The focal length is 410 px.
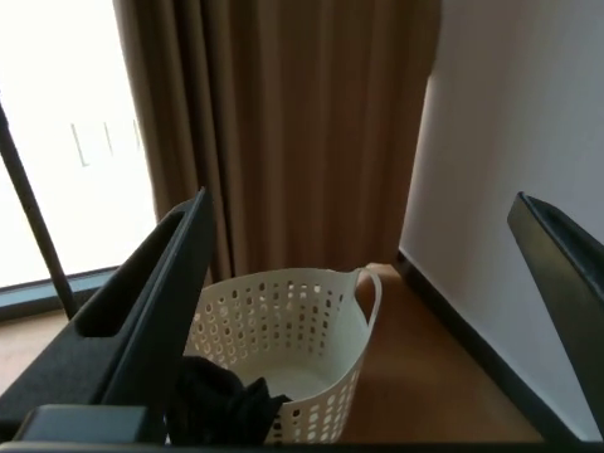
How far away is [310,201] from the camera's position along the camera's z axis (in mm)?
1188

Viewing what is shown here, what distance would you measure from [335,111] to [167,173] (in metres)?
0.47

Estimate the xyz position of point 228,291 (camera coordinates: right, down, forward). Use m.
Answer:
(-0.162, 0.144, 0.927)

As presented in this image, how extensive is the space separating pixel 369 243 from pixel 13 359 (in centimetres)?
106.1

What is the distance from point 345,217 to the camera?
1298 mm

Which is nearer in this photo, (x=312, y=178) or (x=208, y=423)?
(x=208, y=423)

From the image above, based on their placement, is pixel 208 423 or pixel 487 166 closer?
pixel 208 423

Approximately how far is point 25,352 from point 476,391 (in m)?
1.19

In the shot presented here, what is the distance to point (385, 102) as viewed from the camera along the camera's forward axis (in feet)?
3.84

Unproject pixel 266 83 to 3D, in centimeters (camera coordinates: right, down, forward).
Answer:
(-8.2, -33.6, 96.6)

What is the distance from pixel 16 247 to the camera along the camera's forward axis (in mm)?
1265

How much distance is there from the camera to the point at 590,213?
74.0 centimetres

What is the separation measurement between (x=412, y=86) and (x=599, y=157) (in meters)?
0.58

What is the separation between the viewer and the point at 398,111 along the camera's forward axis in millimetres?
1195

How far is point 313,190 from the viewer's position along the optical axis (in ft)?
3.85

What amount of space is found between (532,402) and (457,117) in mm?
739

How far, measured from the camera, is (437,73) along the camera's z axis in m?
1.13

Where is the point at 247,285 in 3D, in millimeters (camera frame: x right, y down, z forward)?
(-122, 133, 947)

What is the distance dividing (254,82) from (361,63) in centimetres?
30.5

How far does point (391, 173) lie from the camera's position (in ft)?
4.20

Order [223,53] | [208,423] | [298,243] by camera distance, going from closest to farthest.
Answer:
[208,423]
[223,53]
[298,243]

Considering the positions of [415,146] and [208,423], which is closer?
[208,423]

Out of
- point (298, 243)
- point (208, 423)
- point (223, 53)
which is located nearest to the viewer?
point (208, 423)
